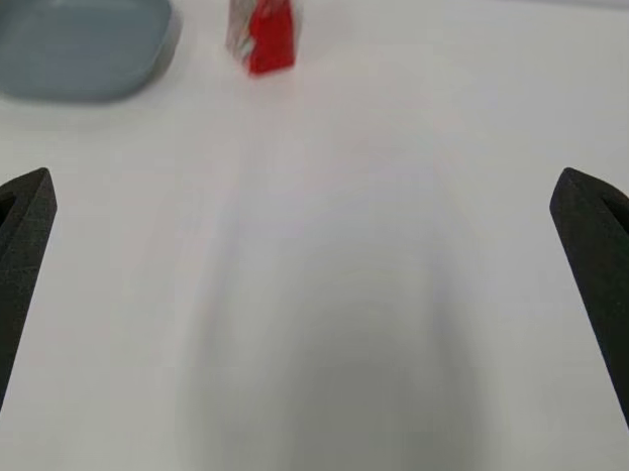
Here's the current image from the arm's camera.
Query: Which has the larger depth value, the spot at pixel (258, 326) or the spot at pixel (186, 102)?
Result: the spot at pixel (186, 102)
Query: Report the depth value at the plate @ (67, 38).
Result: roughly 18.0 in
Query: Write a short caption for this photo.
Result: An open gripper over a mostly empty white surface.
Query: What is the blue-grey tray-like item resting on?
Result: A white surface
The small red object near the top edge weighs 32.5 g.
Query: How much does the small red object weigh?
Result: The small red object weighs 32.5 g.
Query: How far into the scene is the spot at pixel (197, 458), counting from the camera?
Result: roughly 10.3 in
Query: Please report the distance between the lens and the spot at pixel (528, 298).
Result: roughly 13.1 in
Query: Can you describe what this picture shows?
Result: Two dark gripper fingers reach in from the left and right over a white surface, with a blurry blue-grey tray-like item at the top left and a small red and clear or silvery object near the top edge.
